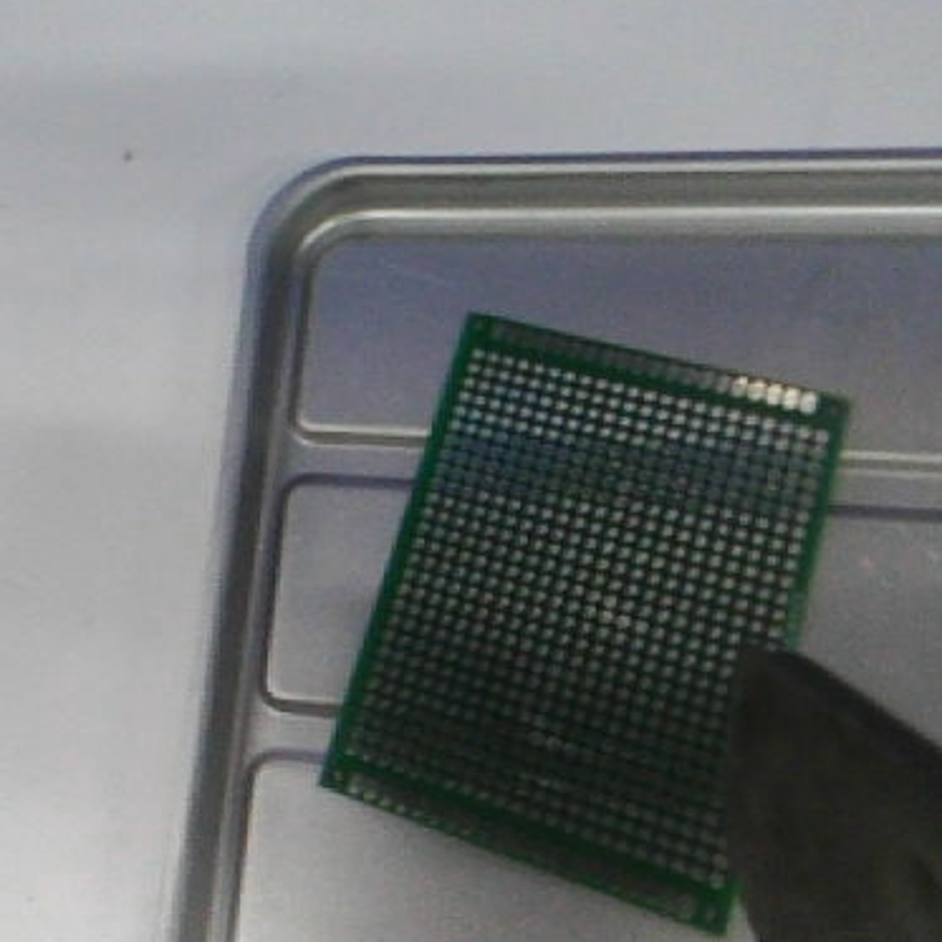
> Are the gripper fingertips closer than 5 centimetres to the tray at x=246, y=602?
No
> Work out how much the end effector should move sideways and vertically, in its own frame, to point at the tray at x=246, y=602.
1.5 centimetres to the left, 2.9 centimetres down
